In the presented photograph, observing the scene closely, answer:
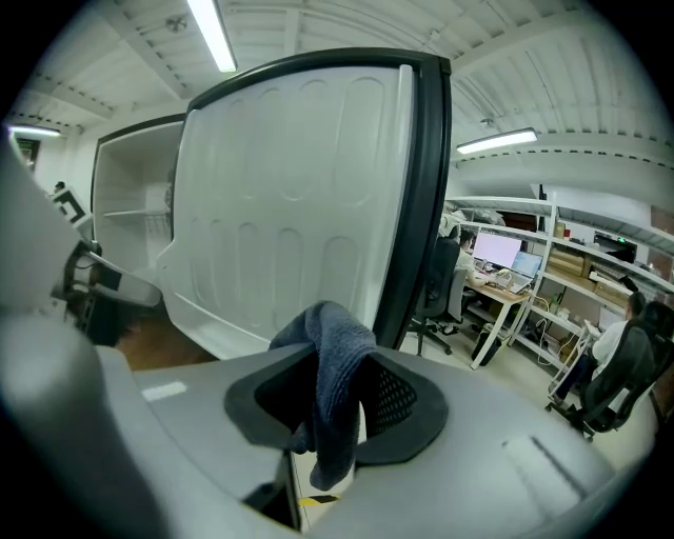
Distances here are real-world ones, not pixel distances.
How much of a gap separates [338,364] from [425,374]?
4.4 centimetres

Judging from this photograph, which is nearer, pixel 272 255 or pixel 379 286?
pixel 379 286

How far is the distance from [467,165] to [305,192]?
13.240 ft

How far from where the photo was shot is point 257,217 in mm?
173

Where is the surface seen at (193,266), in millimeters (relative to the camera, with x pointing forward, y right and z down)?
(224, -258, 1)

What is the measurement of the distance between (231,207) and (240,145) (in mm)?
83

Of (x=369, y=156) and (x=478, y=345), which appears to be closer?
(x=369, y=156)

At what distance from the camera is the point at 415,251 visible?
0.455 ft

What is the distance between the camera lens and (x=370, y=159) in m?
0.130

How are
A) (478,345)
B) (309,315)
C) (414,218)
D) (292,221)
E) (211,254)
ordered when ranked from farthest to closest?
(478,345)
(211,254)
(292,221)
(414,218)
(309,315)

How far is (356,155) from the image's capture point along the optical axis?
0.133m

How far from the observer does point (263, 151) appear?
0.152 metres

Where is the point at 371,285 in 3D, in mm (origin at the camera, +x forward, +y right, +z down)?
(148, 31, 18)

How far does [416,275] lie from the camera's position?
145 millimetres

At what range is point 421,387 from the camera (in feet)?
0.169

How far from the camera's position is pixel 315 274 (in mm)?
173

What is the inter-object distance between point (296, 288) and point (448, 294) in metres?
1.349

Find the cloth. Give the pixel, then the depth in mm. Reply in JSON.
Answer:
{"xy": [335, 353], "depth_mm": 80}
